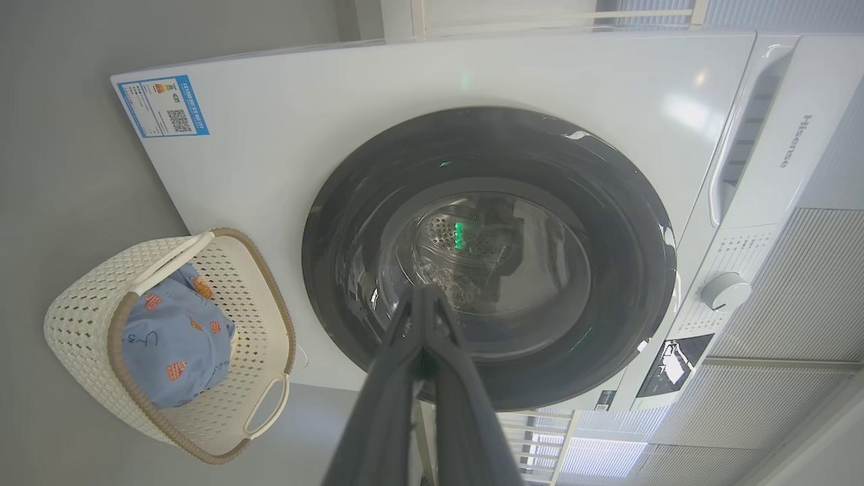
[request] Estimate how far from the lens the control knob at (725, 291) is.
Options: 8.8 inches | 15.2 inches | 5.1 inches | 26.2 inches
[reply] 15.2 inches
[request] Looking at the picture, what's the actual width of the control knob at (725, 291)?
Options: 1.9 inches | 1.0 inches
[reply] 1.9 inches
